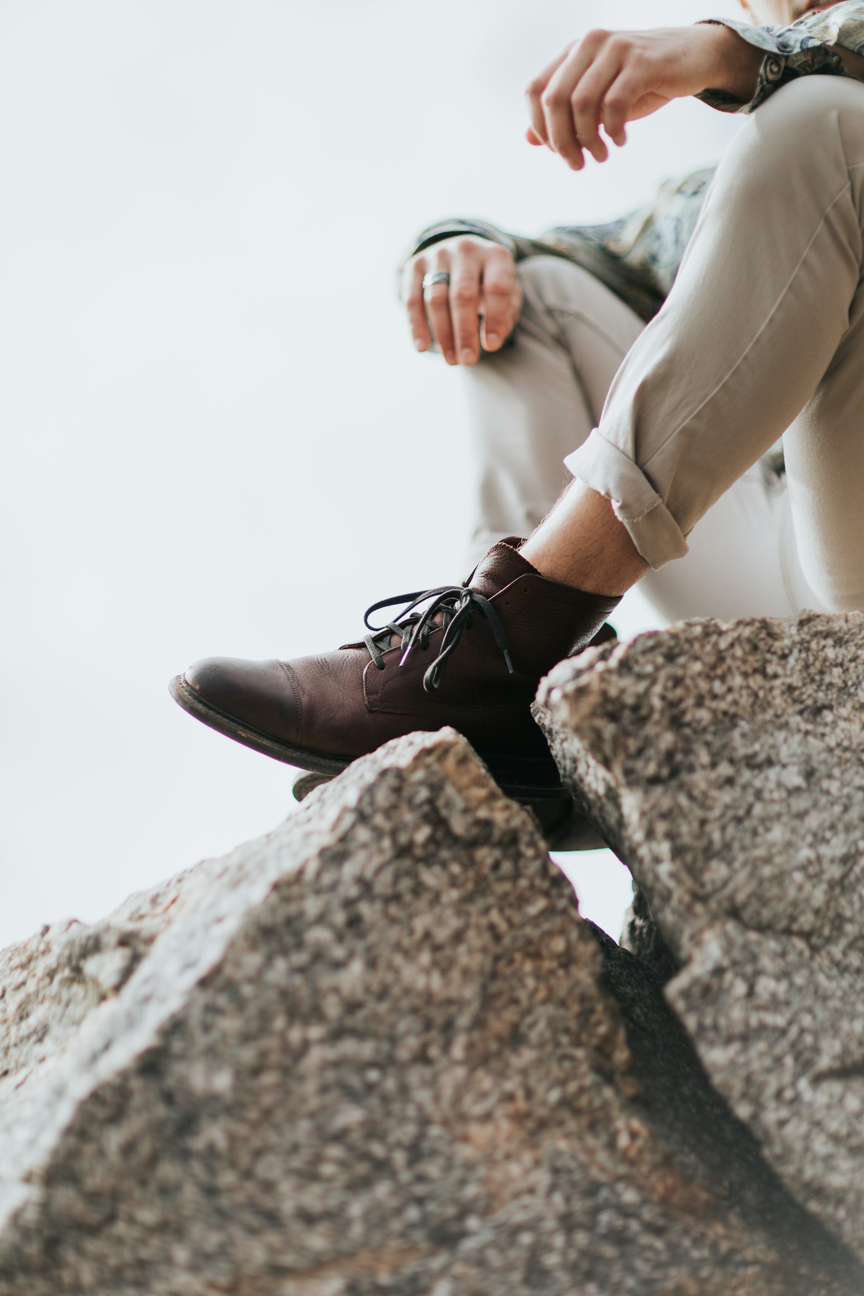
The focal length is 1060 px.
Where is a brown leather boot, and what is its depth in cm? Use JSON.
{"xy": [416, 678], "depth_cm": 68.8}
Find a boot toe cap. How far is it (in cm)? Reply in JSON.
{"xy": [249, 694], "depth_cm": 67.9}
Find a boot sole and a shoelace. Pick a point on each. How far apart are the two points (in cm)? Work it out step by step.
Boot sole: at (301, 757), depth: about 69.8 cm
Shoelace: at (425, 625), depth: about 69.3 cm
Difference across the image: about 11.9 cm
Depth difference = 69.8 - 69.3 = 0.5 cm
Straight-line distance = sqrt(difference across the image^2 + depth difference^2) = sqrt(11.9^2 + 0.5^2) = 11.9 cm
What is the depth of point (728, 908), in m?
0.504
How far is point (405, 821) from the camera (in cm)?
50.2
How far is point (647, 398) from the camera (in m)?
0.595
